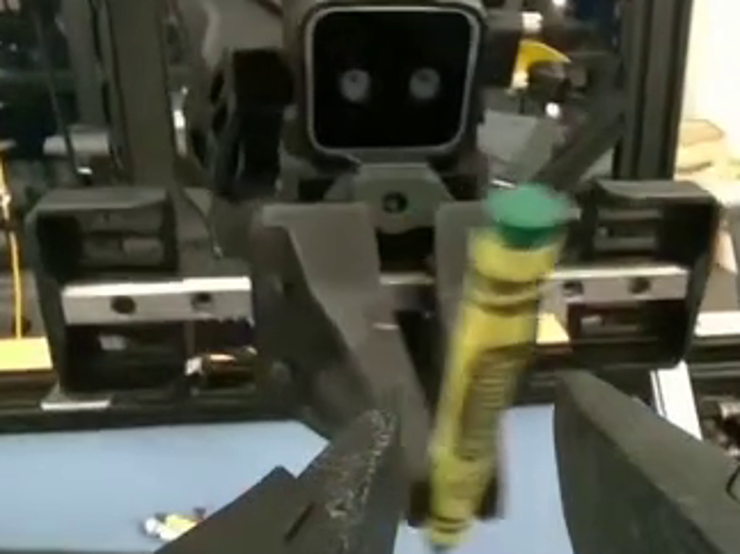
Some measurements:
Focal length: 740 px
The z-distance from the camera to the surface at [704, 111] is 2.806 metres.
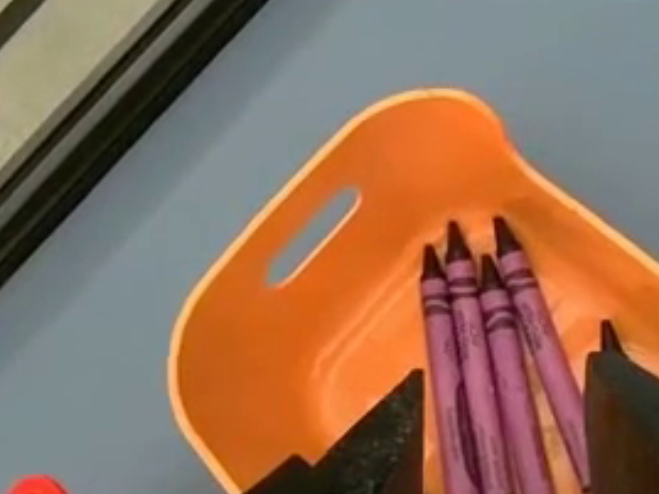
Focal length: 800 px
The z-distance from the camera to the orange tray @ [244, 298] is 0.206 metres.
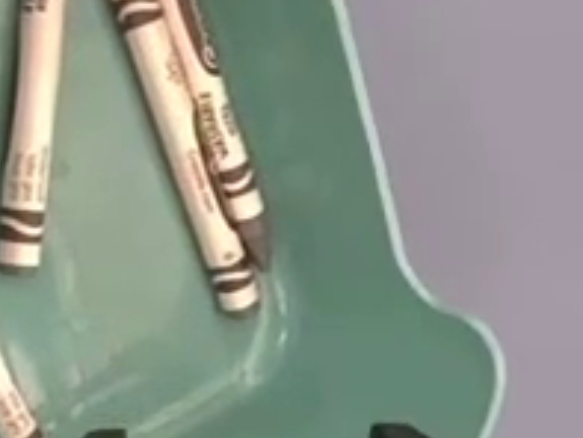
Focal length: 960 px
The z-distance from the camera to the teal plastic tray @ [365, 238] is 0.209 metres.
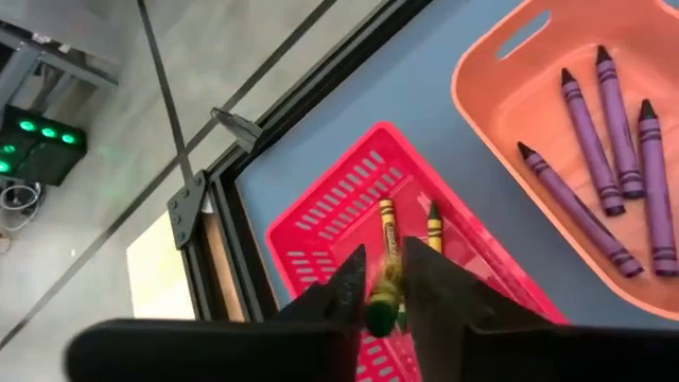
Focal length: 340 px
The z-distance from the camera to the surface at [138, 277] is 0.402 metres.
